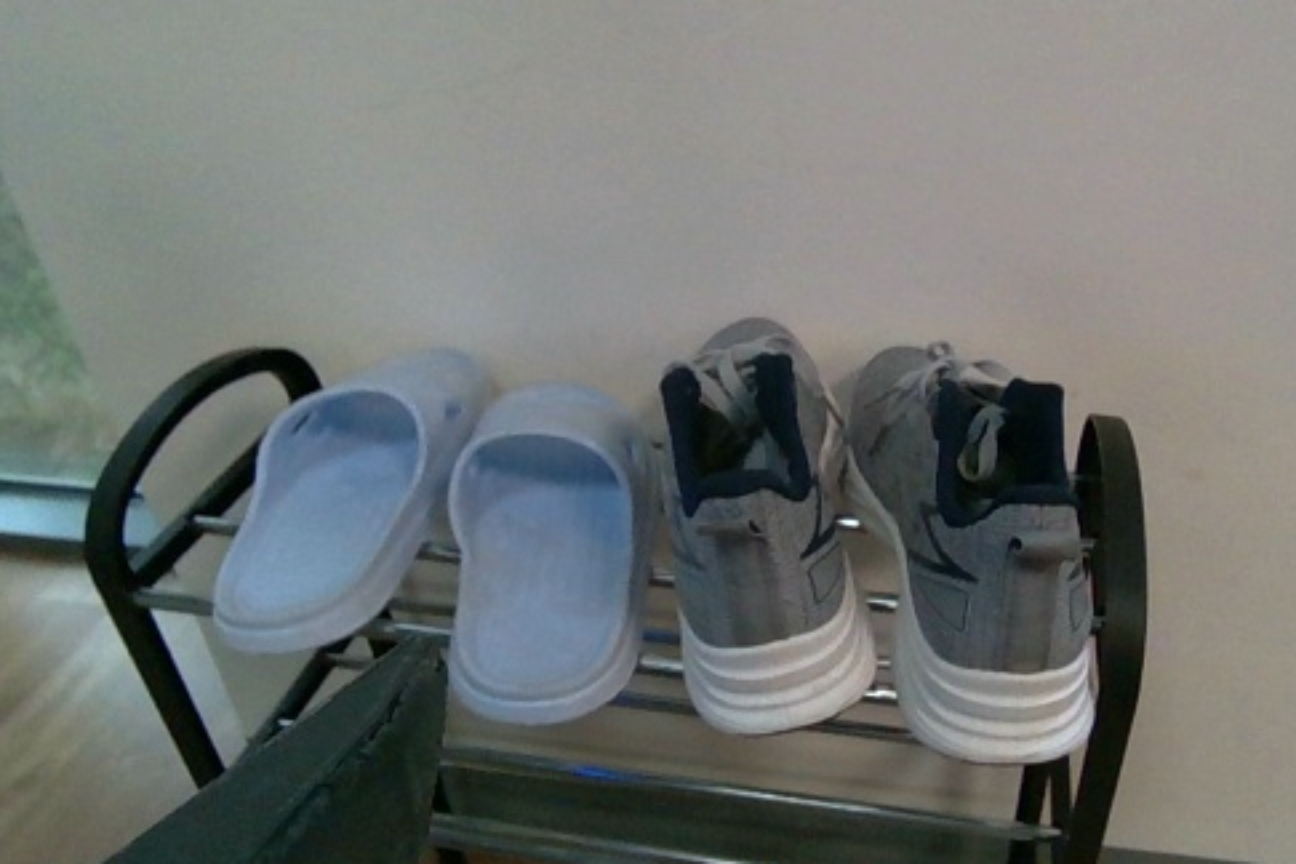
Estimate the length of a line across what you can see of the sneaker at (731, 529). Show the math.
Real size ≈ 6.5 cm
Edge pixels: (673, 538), (834, 515)
Size in the image = √((834 − 673)² + (538 − 515)²) = 163 px
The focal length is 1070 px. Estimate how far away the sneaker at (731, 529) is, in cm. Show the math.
Depth = focal length × real size / size in the image = 1070 × 6.5 / 163 = 42.7 cm
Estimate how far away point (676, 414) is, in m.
0.431
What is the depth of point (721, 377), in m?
0.454
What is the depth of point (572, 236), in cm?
55.1
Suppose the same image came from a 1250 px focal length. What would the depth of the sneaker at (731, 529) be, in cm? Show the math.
Depth = focal length × real size / size in the image = 1250 × 6.5 / 163 = 49.8 cm
